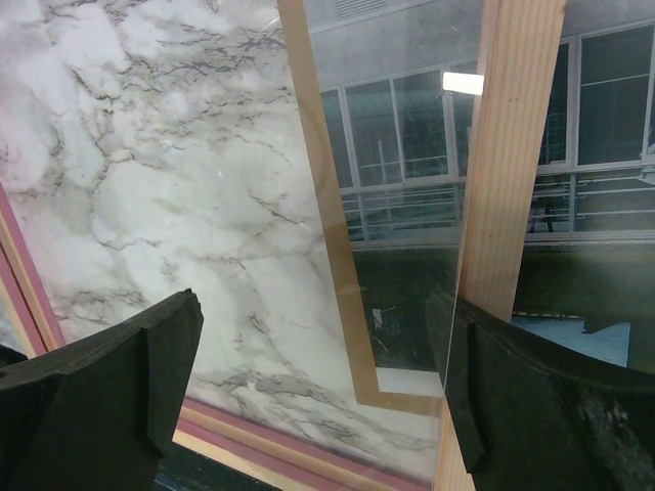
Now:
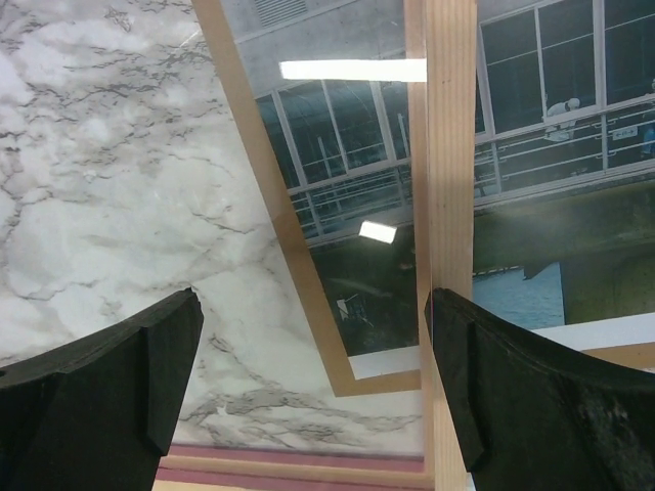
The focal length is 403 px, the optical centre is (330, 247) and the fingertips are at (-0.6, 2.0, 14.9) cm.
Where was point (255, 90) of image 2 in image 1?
[321, 83]
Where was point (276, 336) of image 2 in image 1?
[310, 328]
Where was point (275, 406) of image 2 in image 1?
[300, 395]
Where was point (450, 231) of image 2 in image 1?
[493, 263]
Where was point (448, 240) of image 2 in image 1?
[489, 273]
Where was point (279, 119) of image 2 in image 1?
[342, 116]
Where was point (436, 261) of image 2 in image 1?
[472, 292]
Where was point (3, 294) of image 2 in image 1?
[87, 237]
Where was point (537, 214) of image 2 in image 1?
[613, 263]
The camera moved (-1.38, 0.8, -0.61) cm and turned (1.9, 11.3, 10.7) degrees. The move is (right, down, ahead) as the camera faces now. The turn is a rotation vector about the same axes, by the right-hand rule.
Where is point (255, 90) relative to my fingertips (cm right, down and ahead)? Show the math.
Same point in image 1: (321, 83)
Lens distortion: small
Corrected for the turn = (321, 83) rotated by (-1.9, -11.3, -10.7) degrees = (211, 106)
Shift in x = 211 - 255 = -44 px
Pixels from centre = 211 - 330 = -119 px
Depth = (focal length × move right - pixels from centre × move ahead) / shift = (403 × (-1.38) - (-119) × (-0.61)) / (-44) = (-556.14 - 72.59) / (-44) = -628.73 / (-44) = 14.3 cm
Right of the camera = (x - centre x) × depth / focal length = (255 - 330) × 14.3 / 403 = -2.7 cm
Down from the camera = (y - centre y) × depth / focal length = (90 - 247) × 14.3 / 403 = -5.6 cm
Offset = (right, down, depth) - fingertips = (-2.7, -5.6, 14.3) - (-0.6, 2.0, 14.9) = (-2.1, -7.6, -0.6) cm
Between the fingers? no
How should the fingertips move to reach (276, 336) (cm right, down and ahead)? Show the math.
Same point in image 1: (310, 328)
Lens distortion: small
Corrected for the turn = (310, 328) rotated by (-1.9, -11.3, -10.7) degrees = (246, 354)
Shift in x = 246 - 276 = -30 px
Pixels from centre = 246 - 330 = -84 px
Depth = (focal length × move right - pixels from centre × move ahead) / shift = (403 × (-1.38) - (-84) × (-0.61)) / (-30) = (-556.14 - 51.24) / (-30) = -607.38 / (-30) = 20.2 cm
Right of the camera = (x - centre x) × depth / focal length = (276 - 330) × 20.2 / 403 = -2.7 cm
Down from the camera = (y - centre y) × depth / focal length = (336 - 247) × 20.2 / 403 = 4.5 cm
Offset = (right, down, depth) - fingertips = (-2.7, 4.5, 20.2) - (-0.6, 2.0, 14.9) = (-2.1, 2.5, 5.3) cm
Between the fingers? no
